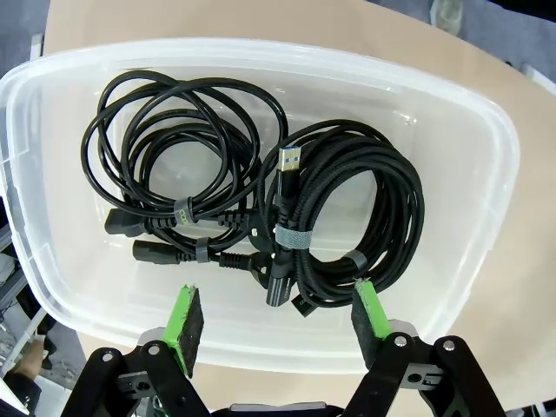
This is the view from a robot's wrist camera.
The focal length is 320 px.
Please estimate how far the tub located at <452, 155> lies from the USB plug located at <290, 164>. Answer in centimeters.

11.4 cm.

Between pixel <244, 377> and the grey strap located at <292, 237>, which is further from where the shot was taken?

Pixel <244, 377>.

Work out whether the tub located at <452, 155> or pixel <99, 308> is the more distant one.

Pixel <99, 308>.

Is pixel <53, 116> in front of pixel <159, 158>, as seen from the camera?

Yep.

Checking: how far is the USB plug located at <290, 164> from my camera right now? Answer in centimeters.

18.6 cm.

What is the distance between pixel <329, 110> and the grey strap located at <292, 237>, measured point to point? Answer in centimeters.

10.8 cm.

